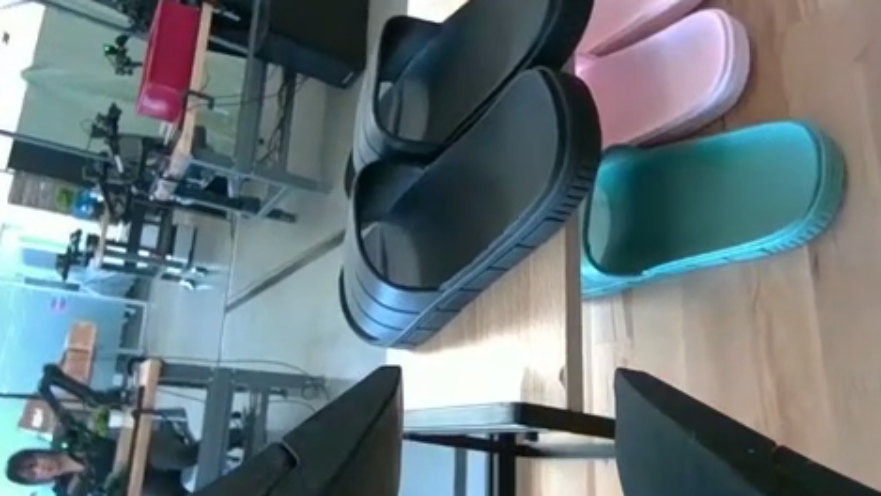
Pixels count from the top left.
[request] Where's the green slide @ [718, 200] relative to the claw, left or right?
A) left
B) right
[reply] B)
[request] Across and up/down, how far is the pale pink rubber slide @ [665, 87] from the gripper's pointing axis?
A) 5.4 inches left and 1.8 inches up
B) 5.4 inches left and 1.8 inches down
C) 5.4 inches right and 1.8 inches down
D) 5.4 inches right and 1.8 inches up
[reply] D)
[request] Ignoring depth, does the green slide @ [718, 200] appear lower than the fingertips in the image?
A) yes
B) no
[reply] B)
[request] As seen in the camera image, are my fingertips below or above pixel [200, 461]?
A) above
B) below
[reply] A)
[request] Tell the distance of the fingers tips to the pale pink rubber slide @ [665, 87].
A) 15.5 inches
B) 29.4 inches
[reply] A)
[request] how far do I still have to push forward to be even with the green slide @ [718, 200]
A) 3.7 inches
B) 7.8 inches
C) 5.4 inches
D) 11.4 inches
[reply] D)
